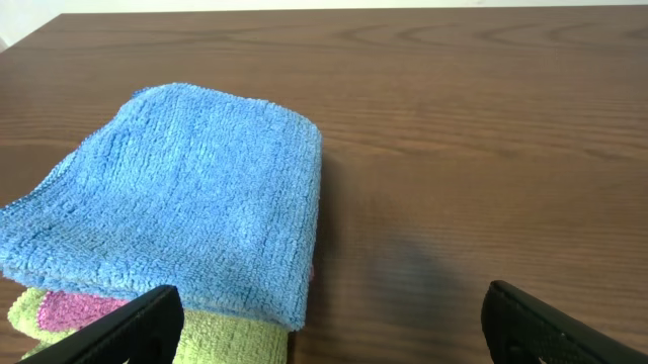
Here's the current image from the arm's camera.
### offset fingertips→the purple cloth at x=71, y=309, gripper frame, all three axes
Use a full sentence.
The gripper-frame move from the fingertips to the purple cloth at x=71, y=309 is 13 centimetres to the left, 6 centimetres down and 5 centimetres forward.

